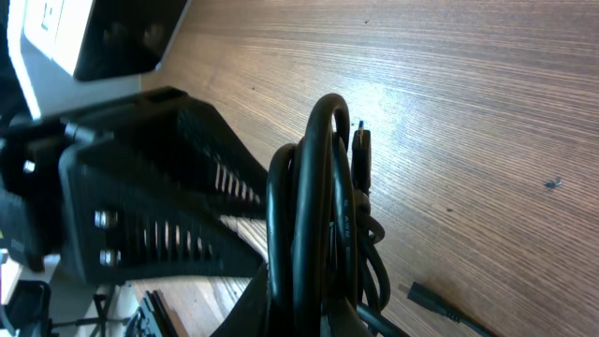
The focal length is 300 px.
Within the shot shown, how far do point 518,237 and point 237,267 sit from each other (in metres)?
0.22

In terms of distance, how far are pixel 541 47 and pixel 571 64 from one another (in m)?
0.03

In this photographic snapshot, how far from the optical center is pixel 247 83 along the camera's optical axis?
0.51 m

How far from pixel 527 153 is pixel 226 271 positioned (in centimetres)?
25.0

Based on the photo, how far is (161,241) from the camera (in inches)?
4.51

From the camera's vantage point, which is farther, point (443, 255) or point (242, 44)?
point (242, 44)

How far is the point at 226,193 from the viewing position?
162 mm

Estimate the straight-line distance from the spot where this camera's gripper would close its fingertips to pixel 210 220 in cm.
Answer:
4.0

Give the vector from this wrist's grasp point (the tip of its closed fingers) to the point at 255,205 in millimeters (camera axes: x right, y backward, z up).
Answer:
(-21, -63, 15)

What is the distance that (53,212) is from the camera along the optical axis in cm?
11.4

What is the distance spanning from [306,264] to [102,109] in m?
0.12

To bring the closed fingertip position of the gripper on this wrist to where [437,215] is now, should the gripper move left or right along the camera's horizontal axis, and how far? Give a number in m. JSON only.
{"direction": "right", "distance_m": 0.127}

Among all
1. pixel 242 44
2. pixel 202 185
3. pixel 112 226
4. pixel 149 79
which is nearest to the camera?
pixel 112 226

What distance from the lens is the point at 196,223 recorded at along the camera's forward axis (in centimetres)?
11.0

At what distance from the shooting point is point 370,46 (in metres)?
0.36

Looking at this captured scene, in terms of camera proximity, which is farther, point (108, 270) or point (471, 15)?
point (471, 15)

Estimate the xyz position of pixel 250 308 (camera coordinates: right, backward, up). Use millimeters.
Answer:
(-10, -65, -30)

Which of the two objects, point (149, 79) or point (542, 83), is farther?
point (149, 79)

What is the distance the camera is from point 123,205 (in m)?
0.11

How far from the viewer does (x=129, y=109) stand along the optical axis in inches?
5.39

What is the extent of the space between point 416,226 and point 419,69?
0.16 m

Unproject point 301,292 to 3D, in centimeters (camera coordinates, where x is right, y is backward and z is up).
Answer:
(0.1, -6.4, -2.6)

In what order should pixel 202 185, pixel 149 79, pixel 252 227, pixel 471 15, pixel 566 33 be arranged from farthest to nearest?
pixel 149 79 → pixel 252 227 → pixel 471 15 → pixel 566 33 → pixel 202 185

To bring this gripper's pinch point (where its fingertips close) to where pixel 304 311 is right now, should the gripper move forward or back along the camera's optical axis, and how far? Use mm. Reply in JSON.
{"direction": "back", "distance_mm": 30}

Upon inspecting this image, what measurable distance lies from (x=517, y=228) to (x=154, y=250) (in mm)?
253

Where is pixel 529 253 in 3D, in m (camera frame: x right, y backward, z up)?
(0.174, -0.224, -0.064)

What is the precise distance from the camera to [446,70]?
0.30 meters
